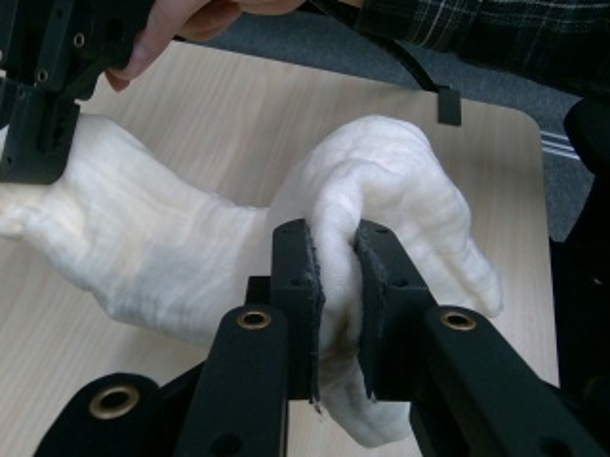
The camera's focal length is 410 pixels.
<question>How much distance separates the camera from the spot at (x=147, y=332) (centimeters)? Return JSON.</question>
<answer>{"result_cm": 26.2}</answer>
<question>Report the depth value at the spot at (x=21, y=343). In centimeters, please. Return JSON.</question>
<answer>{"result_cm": 25.3}</answer>
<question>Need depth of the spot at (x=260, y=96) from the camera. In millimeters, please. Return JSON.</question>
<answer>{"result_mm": 387}</answer>
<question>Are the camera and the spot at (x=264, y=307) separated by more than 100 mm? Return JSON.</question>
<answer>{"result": false}</answer>
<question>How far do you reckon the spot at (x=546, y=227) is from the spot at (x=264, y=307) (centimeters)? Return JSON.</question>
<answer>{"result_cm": 32.1}</answer>
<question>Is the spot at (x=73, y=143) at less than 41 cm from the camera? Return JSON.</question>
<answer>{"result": true}</answer>
